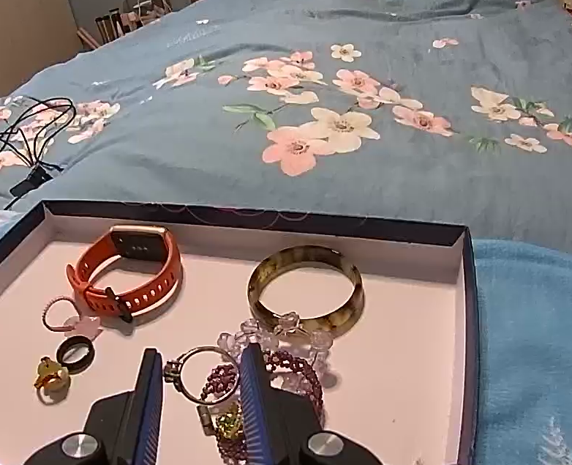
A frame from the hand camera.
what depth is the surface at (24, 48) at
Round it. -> 2.16 m.
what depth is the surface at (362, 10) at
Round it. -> 1.17 m.
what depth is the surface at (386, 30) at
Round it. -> 0.98 m.
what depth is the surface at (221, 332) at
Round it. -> 0.22 m.
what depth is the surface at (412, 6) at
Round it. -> 1.29 m.
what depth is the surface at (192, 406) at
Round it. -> 0.19 m.
